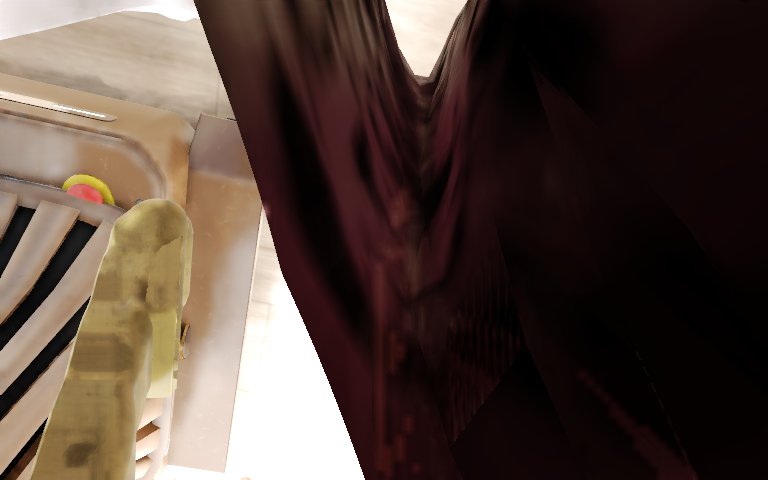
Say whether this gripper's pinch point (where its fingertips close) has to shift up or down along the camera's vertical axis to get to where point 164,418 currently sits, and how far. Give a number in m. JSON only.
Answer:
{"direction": "down", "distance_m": 0.195}

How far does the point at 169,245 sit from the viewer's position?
11.1 centimetres

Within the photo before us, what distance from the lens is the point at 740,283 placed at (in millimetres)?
23

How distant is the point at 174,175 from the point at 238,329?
0.220m

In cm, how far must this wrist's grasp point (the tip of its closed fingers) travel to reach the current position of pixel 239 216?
47.0

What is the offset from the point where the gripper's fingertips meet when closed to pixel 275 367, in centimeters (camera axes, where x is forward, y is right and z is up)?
(70.1, -17.9, -19.4)

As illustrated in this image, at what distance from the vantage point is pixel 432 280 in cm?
5.8

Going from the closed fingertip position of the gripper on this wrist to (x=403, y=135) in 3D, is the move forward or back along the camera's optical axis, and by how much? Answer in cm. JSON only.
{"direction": "back", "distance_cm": 1.8}

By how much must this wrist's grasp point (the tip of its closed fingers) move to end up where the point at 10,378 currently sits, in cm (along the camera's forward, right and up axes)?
(26.8, -29.6, -9.5)

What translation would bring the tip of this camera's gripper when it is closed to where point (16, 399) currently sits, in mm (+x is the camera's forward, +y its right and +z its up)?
(282, -301, -116)

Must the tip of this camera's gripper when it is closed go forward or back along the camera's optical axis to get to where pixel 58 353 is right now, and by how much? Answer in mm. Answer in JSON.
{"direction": "forward", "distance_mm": 320}

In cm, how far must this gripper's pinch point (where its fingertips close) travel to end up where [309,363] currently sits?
73.2

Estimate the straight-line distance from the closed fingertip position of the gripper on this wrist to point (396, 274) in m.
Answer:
0.077

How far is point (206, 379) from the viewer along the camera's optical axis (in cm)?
67.5

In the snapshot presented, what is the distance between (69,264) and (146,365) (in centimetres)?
47.1

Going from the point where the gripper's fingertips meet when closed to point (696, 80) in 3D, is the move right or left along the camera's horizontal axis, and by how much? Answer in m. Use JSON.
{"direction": "right", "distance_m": 0.016}

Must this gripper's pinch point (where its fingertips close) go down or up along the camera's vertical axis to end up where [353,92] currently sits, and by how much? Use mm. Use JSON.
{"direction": "up", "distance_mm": 35}

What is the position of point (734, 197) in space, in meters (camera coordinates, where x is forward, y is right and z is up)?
(0.024, 0.017, 0.002)

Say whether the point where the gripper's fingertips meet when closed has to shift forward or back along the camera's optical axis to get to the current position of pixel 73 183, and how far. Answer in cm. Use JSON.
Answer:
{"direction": "forward", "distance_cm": 34.7}

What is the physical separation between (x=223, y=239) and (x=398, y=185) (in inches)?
20.79
